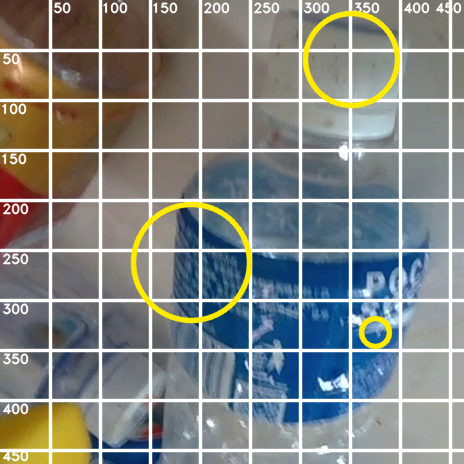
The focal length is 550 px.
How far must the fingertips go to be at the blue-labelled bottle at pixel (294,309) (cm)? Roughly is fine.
3 cm.

